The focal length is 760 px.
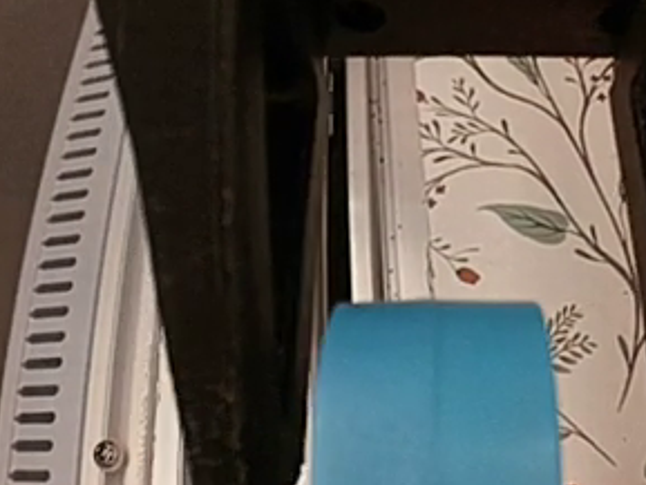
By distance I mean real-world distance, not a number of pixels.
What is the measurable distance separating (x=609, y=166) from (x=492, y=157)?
0.151 feet

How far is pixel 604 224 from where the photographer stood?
0.268 meters

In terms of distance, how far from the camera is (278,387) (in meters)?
0.073

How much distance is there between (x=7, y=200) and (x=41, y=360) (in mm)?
85

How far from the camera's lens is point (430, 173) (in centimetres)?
29.4

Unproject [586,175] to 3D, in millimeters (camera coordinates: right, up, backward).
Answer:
(101, 25, -280)

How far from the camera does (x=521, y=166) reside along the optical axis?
0.287m

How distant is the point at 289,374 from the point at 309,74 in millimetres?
43

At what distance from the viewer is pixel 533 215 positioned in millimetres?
276

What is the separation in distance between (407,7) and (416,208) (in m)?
0.181

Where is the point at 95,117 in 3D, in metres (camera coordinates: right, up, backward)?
(-0.107, 0.057, -0.344)

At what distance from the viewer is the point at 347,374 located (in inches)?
2.07

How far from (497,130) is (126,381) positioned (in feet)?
0.570

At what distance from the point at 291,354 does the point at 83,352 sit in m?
0.225

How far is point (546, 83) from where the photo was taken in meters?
0.305

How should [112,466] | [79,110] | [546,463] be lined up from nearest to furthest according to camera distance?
[546,463]
[112,466]
[79,110]

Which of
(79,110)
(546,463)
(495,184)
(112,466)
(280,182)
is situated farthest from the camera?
(79,110)

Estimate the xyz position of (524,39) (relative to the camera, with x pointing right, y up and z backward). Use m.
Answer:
(0.031, 0.032, -0.114)

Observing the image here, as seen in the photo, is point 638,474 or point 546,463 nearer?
point 546,463

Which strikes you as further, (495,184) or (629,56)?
(495,184)

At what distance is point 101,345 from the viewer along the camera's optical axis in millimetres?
284

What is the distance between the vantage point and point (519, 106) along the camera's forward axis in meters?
0.302
